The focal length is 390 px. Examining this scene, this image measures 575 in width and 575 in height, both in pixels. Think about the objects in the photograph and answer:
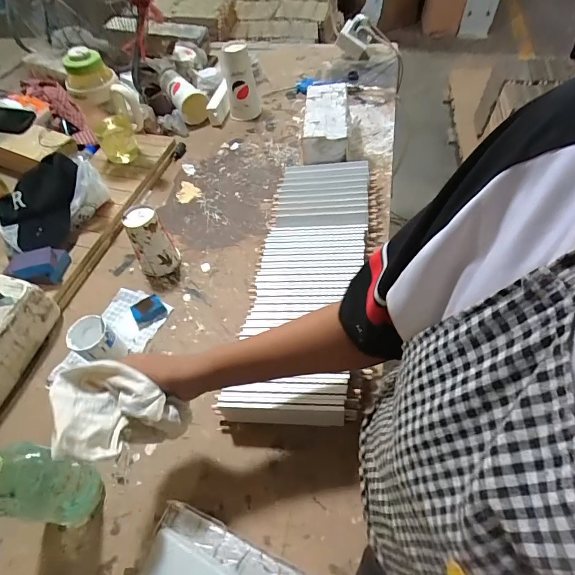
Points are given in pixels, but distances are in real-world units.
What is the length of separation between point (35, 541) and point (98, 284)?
0.458 meters

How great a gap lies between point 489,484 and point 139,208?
0.696 meters

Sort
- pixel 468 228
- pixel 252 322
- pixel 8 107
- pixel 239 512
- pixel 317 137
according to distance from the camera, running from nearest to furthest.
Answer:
pixel 468 228 < pixel 239 512 < pixel 252 322 < pixel 317 137 < pixel 8 107

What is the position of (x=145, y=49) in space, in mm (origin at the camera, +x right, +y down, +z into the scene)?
(-498, -826, 1381)

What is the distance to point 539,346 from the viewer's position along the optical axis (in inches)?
7.74

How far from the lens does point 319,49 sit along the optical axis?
1.468 meters

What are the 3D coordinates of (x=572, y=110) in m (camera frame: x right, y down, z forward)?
(0.147, -0.091, 0.210)

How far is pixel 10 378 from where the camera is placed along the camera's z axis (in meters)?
0.630

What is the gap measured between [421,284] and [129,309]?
588mm

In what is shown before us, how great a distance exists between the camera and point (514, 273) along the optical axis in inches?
8.51

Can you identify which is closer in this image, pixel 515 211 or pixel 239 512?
pixel 515 211

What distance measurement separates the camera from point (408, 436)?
268 millimetres

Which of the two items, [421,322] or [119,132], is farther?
[119,132]

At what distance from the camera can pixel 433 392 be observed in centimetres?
25.6

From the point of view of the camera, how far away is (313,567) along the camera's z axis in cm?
45.6

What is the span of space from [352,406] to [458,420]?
12.86 inches

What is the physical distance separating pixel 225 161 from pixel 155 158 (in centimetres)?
18.8

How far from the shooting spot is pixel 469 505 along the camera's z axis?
20.3 cm

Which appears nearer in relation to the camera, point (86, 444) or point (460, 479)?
point (460, 479)

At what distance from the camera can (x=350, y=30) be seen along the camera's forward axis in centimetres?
125.4

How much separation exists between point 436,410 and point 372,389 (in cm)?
35.0

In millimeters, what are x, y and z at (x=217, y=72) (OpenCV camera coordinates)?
(-217, -661, 1228)

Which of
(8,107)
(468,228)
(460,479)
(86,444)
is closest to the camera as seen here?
(460,479)
